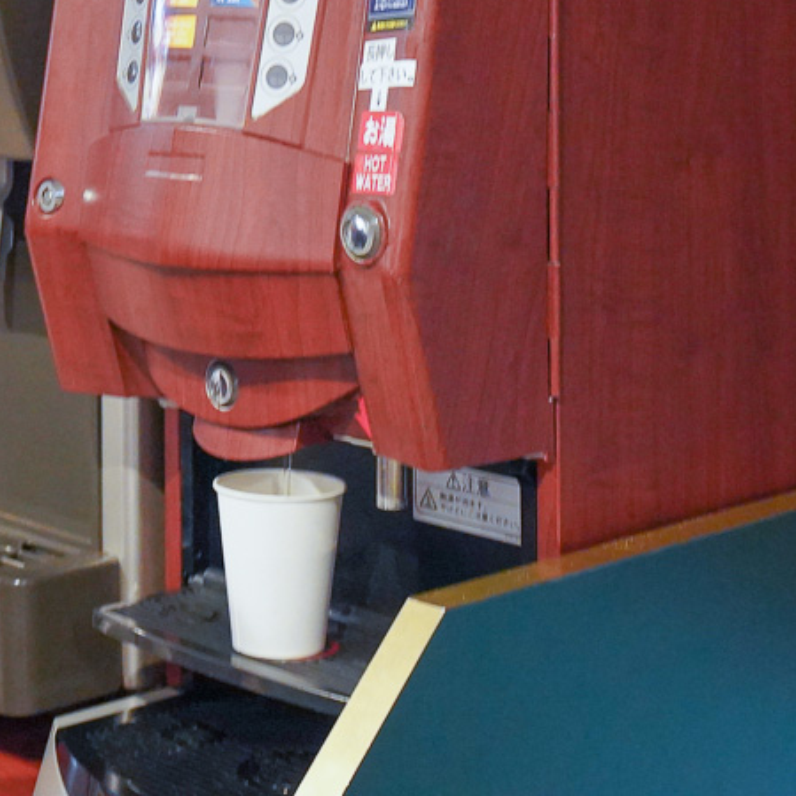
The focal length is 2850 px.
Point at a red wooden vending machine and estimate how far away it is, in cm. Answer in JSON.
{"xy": [525, 2], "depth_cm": 140.8}
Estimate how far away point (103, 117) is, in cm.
151.7
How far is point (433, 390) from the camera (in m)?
1.382
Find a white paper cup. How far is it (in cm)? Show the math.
Pixel: (279, 559)
Endpoints: (277, 467), (279, 660)
Apparent size = √((279 − 277)² + (660 − 467)²) = 193 px
Actual size ≈ 10.3 cm
Distance from the camera = focal length × actual size / apparent size = 2850 × 10.3 / 193 = 152.1 cm
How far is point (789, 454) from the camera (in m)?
1.517
